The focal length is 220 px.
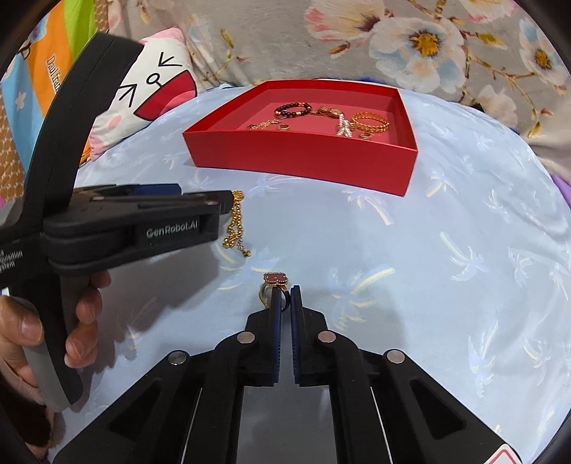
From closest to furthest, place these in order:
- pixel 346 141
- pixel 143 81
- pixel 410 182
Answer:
pixel 346 141 → pixel 410 182 → pixel 143 81

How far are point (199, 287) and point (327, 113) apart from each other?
1.008 ft

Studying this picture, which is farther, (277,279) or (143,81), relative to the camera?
(143,81)

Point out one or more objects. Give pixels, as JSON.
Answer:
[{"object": "gold ring", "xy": [274, 279]}]

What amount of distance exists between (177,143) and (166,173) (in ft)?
0.330

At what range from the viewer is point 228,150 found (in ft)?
0.694

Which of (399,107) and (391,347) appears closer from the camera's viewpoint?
(391,347)

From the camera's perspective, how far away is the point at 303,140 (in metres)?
0.175

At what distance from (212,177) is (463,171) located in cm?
30.5

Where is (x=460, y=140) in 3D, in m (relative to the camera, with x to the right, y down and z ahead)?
(0.279, -0.161, 0.246)

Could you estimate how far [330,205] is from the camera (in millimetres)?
181

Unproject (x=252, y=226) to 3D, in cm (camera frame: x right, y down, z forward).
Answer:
(-2.8, -1.1, 17.3)

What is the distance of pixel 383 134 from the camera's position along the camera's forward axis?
0.256m

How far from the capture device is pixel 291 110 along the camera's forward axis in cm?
33.6

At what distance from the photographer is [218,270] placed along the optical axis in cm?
15.0

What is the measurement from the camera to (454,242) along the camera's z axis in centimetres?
14.2

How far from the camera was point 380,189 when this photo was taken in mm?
186

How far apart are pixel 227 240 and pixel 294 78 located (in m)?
0.519
